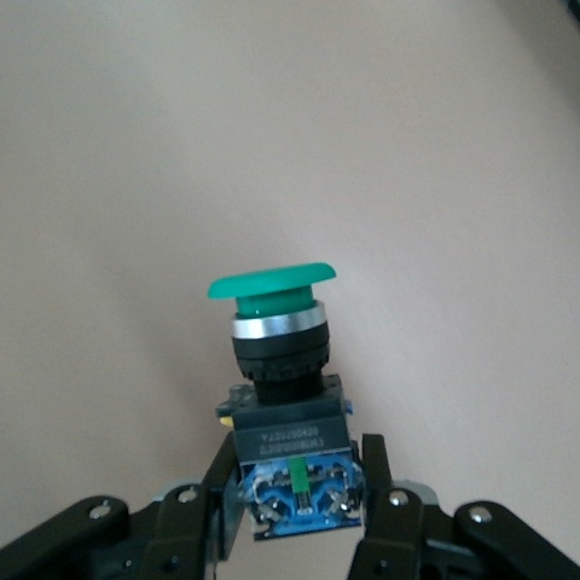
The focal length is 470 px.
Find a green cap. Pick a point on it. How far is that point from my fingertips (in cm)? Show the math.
Where the fingertips would meet: pixel (308, 462), depth ~ 16.4 cm
Green cap: pixel (280, 290), depth ~ 13.4 cm
Forward = object depth - fingertip depth = 13.4 - 16.4 = -3.0 cm
Right of the fingertips ~ -0.6 cm
Down from the fingertips ~ -6.0 cm
Straight-line distance = sqrt(forward**2 + right**2 + down**2) = sqrt((-3.0)**2 + (-0.6)**2 + (-6.0)**2) = 6.7 cm
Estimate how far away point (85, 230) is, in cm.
30.4
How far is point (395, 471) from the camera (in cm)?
30.3
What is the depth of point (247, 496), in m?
0.136
